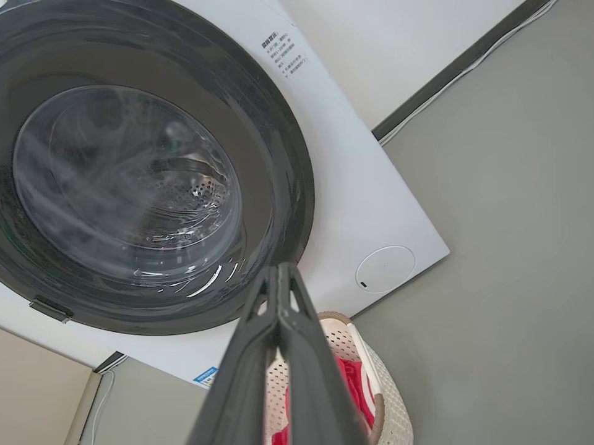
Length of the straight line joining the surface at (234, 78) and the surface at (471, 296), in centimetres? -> It's about 48.6 centimetres.
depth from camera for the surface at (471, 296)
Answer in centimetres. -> About 51.0 centimetres from the camera.
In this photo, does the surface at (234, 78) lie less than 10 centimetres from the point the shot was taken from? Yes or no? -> no
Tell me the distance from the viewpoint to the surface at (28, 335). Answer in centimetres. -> It's roughly 122.6 centimetres from the lens.
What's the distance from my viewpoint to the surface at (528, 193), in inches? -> Depth: 22.1 inches.
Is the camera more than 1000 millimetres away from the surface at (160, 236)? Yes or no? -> no
